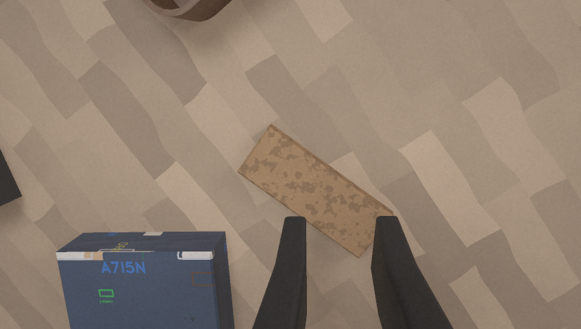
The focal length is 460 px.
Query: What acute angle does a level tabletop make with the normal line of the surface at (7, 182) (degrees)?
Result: 0
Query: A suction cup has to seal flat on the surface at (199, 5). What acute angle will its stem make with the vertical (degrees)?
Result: 89
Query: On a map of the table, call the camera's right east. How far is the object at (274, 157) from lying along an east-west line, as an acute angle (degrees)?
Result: 35
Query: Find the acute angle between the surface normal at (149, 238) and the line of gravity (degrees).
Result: 90
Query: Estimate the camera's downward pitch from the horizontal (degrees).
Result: 74
